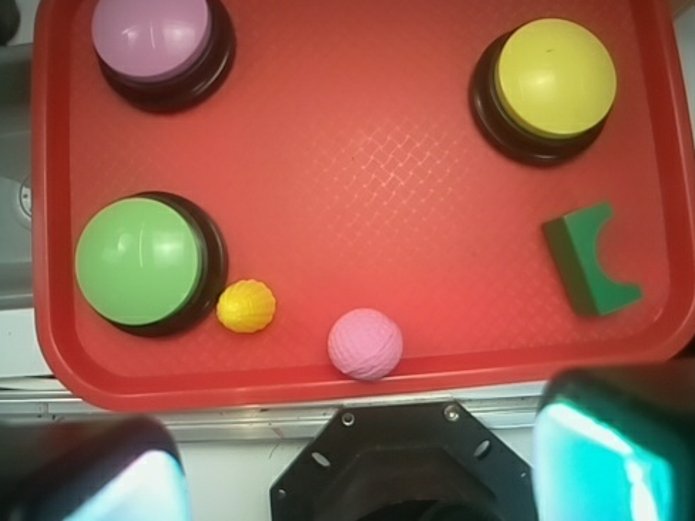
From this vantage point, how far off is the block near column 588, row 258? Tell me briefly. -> The block near column 588, row 258 sits 266 millimeters from the camera.
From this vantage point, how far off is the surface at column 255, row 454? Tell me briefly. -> The surface at column 255, row 454 sits 289 millimeters from the camera.
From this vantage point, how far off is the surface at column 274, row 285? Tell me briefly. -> The surface at column 274, row 285 sits 292 millimeters from the camera.
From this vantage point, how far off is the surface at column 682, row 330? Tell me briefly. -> The surface at column 682, row 330 sits 273 millimeters from the camera.
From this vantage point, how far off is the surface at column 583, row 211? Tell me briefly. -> The surface at column 583, row 211 sits 269 millimeters from the camera.
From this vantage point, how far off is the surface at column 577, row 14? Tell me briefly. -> The surface at column 577, row 14 sits 302 millimeters from the camera.
